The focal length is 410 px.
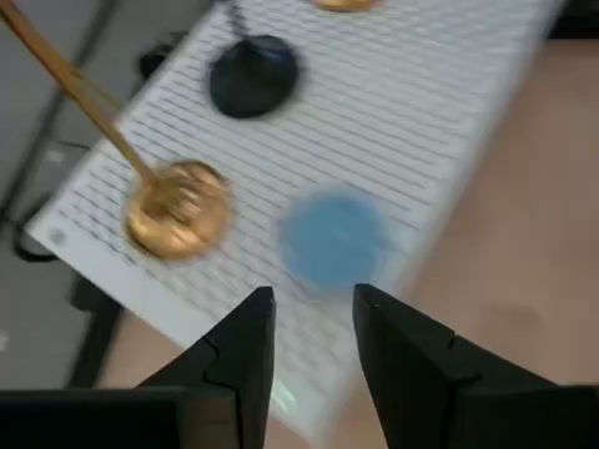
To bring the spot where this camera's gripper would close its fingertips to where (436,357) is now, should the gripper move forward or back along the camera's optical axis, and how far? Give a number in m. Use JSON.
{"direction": "back", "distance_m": 0.043}

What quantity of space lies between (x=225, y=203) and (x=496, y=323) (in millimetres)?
237

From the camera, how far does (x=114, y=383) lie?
34.4cm

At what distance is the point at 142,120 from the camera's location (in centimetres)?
27.6

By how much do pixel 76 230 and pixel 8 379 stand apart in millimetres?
1357

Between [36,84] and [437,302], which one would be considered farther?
[36,84]

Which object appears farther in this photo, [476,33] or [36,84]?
[36,84]

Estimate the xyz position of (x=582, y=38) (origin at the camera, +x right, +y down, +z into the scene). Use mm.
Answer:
(282, -187, 422)

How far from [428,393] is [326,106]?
0.22 metres

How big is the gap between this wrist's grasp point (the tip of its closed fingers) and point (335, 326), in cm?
10.1

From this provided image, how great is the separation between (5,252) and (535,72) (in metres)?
1.68

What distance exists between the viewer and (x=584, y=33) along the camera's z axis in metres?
0.42

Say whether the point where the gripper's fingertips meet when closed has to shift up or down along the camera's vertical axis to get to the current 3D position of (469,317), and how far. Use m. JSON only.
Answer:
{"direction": "down", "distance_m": 0.055}

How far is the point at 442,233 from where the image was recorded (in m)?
0.36

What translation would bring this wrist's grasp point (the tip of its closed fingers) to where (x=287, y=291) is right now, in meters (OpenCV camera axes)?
(-0.009, 0.015, 0.105)

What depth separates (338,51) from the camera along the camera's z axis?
0.909ft

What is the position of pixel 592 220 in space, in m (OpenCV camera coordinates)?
(0.243, -0.004, 0.351)

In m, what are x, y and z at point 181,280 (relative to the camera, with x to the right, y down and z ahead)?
(-0.067, 0.032, 0.226)

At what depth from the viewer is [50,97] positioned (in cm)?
169.6

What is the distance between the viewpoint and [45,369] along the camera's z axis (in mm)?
1223

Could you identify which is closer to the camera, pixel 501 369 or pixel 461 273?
pixel 501 369

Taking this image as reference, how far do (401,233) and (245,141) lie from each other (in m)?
0.11

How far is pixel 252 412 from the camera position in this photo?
6.9 centimetres

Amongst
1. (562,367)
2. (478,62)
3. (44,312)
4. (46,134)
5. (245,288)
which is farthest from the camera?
(46,134)

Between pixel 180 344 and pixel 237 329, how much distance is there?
152mm

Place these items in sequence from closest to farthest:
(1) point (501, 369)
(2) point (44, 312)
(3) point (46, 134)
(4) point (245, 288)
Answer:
(1) point (501, 369) → (4) point (245, 288) → (2) point (44, 312) → (3) point (46, 134)

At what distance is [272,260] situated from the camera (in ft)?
0.73
